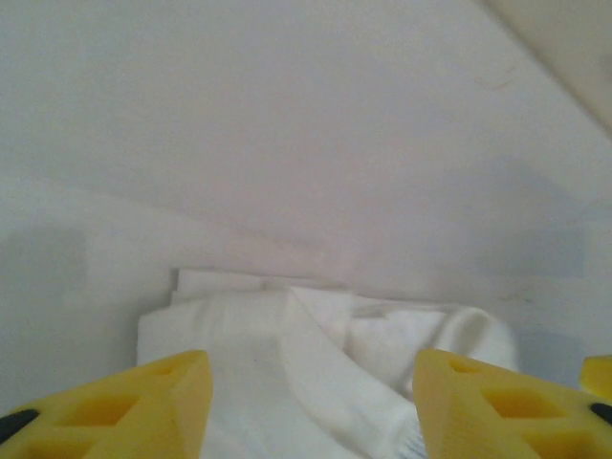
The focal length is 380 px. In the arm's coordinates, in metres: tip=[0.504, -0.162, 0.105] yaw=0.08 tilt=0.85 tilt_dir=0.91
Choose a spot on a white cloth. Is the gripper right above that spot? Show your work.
White cloth: at (277, 334)
Where the gripper would land: (215, 340)
Gap right in the image ≈ 0.026 m
Gap up in the image ≈ 0.000 m
Image right, in the arm's axes = (cos(yaw), sin(yaw)) = (cos(0.08), sin(0.08)) = (0.997, 0.080)
Image up, in the arm's axes = (-sin(yaw), cos(yaw)) = (-0.080, 0.997)
Move = gap right * image right + gap up * image up = 0.026 * (0.997, 0.080) + 0.000 * (-0.080, 0.997) = (0.026, 0.002) m
New position = tip + move = (0.504, -0.162) + (0.026, 0.002) = (0.530, -0.160) m
Length of the move = sqrt(0.026^2 + 0.002^2) = 0.026 m
Lined up (within 0.02 m)? 0.026 >= 0.02, so no
